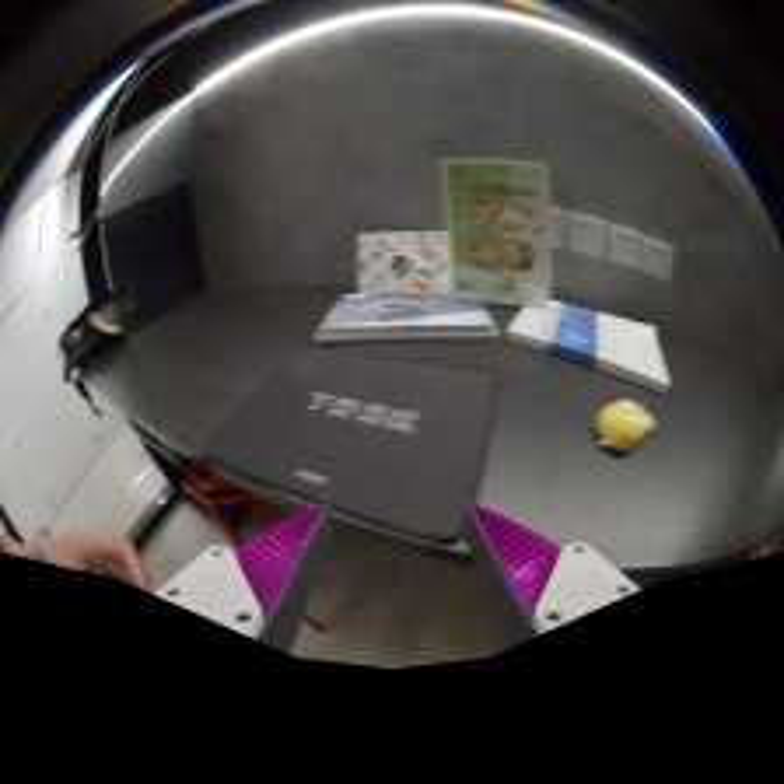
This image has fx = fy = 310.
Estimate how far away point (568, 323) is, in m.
0.464
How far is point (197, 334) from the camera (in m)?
0.589
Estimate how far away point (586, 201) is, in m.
0.437
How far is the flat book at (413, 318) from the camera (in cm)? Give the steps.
Actual size ≈ 27.4 cm
Opposite edges: (327, 318), (488, 318)
Apparent size = 488 − 327 = 161 px
Depth = focal length × actual size ÷ apparent size = 310 × 27.4 ÷ 161 = 52.8 cm
